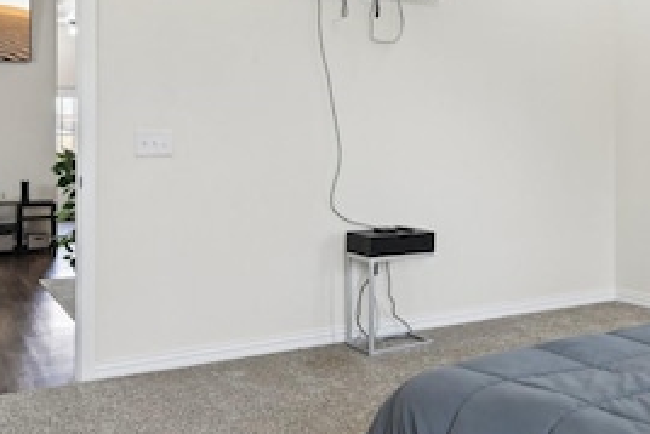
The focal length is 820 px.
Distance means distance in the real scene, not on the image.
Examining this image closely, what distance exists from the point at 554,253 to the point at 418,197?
1077mm

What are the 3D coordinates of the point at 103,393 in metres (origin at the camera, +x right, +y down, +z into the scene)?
(-0.90, 0.72, 3.72)

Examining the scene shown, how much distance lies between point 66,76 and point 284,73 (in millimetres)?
6187

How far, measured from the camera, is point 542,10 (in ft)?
16.0

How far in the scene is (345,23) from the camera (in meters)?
4.33

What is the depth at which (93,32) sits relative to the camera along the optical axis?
12.4 feet

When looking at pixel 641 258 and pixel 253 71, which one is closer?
pixel 253 71

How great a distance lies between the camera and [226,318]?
4.19 meters

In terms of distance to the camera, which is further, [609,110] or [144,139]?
[609,110]

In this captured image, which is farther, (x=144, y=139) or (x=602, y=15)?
(x=602, y=15)

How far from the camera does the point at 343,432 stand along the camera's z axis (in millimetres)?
3101

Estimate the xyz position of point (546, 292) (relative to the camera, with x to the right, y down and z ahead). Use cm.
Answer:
(140, 47, 506)

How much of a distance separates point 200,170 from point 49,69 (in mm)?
5116

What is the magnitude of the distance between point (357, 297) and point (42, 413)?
1.63 meters

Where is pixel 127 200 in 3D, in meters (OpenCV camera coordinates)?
(-0.87, -0.09, 3.94)

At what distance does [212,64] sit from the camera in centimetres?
406

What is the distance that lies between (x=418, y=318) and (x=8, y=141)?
5.37 meters

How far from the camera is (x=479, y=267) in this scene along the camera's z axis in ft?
15.8

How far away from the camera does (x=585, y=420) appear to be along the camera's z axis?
1.35 m

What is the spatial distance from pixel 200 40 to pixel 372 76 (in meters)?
0.94

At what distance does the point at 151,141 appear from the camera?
3.96m
